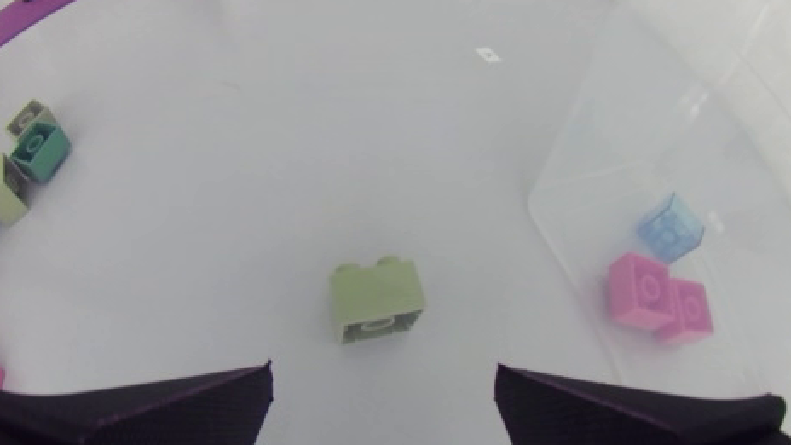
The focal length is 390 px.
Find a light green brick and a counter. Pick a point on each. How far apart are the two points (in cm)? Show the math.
Light green brick: pixel (377, 307), depth ≈ 13.2 cm
Counter: pixel (285, 142), depth ≈ 19.5 cm
Offset across the image ≈ 9.7 cm
Depth offset = 19.5 - 13.2 = 6.3 cm
Total distance = sqrt(offset across the image^2 + depth offset^2) = sqrt(9.7^2 + 6.3^2) = 11.6 cm
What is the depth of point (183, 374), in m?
0.140
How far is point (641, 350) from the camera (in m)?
0.173
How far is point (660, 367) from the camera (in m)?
0.172
